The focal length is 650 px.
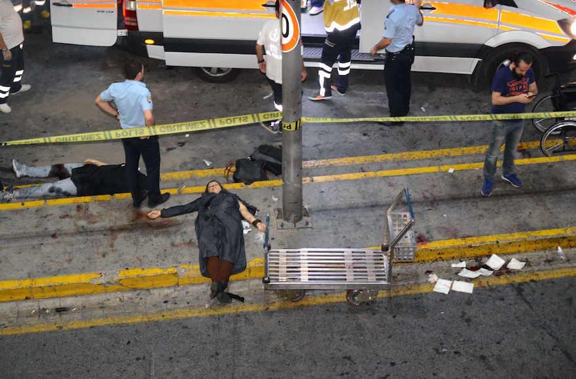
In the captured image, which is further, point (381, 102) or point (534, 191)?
point (381, 102)

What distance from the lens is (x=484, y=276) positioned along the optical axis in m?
6.51

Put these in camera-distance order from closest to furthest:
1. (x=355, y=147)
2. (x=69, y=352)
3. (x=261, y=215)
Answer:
(x=69, y=352) → (x=261, y=215) → (x=355, y=147)

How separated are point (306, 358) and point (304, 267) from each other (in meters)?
0.89

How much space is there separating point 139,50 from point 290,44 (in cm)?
442

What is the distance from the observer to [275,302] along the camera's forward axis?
20.7 feet

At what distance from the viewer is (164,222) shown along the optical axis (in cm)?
704

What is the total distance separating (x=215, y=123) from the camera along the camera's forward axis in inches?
286

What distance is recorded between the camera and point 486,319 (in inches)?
236

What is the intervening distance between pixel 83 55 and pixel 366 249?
6896 mm

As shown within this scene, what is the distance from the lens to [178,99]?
9.73 m

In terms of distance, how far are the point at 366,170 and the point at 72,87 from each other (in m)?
4.97

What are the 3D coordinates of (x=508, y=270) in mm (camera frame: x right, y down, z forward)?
(2220, 812, 6582)

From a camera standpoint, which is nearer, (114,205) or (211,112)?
(114,205)

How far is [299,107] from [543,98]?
3913 millimetres

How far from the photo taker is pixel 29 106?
31.6ft

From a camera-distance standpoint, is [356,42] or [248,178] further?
[356,42]

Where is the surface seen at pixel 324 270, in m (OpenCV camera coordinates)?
(0.34, 0.76, 6.14)

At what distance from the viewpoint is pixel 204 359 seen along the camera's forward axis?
5.69 meters

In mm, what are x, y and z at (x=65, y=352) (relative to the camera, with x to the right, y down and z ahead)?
(-1973, 1445, 5797)

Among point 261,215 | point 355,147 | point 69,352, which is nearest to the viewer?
point 69,352

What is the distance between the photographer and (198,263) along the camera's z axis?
21.5 feet

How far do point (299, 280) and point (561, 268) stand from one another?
270 centimetres
